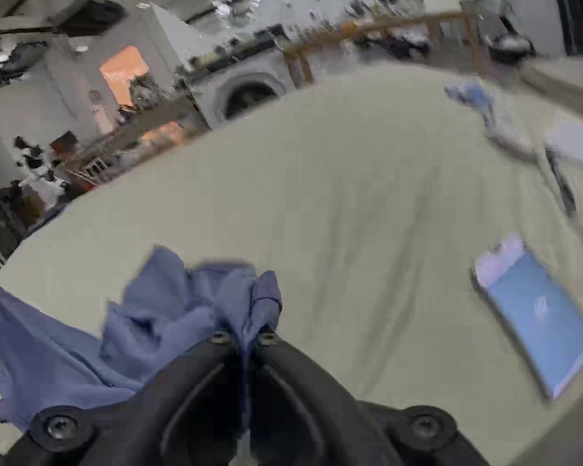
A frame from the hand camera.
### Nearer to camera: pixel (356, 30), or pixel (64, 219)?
pixel (64, 219)

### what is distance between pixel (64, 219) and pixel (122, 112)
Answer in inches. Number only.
123.9

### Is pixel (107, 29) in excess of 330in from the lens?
No.

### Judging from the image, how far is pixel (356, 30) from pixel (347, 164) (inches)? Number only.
54.7

